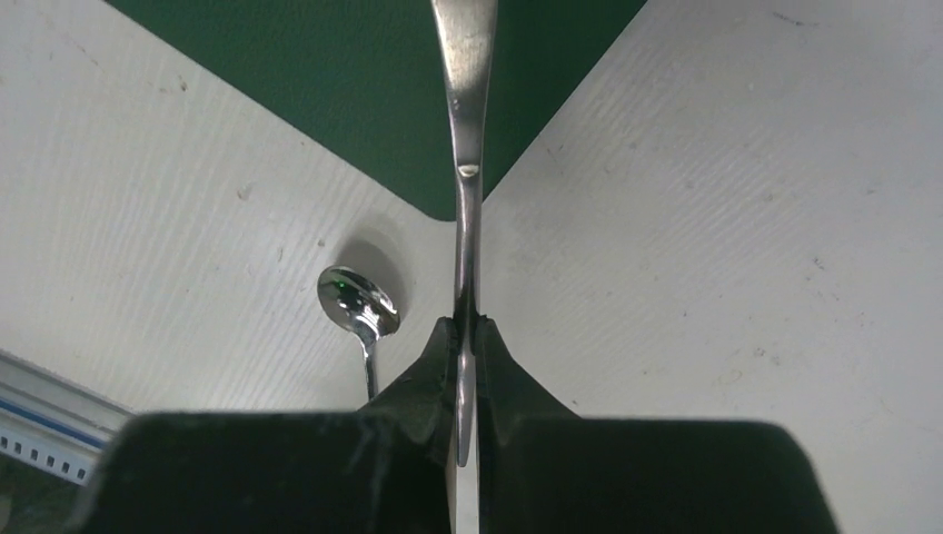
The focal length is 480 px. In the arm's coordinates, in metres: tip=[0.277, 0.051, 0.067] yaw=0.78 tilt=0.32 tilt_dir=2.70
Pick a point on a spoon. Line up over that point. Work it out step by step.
Spoon: at (358, 306)
Where the gripper would land: (484, 243)
Offset right in the image ≈ -0.052 m
Offset up in the image ≈ -0.026 m
Image right, in the arm's axes = (cos(yaw), sin(yaw)) = (cos(0.78), sin(0.78)) = (0.711, 0.703)
Image up, in the arm's axes = (-sin(yaw), cos(yaw)) = (-0.703, 0.711)
Move = offset right × image right + offset up × image up = -0.052 × (0.711, 0.703) + (-0.026) × (-0.703, 0.711) = (-0.019, -0.055) m
New position = tip + move = (0.277, 0.051) + (-0.019, -0.055) = (0.258, -0.004) m
Distance to move = √((-0.019)² + (-0.055)²) = 0.058 m
Lined up to begin with (within 0.02 m)? 0.058 ≥ 0.02, so no
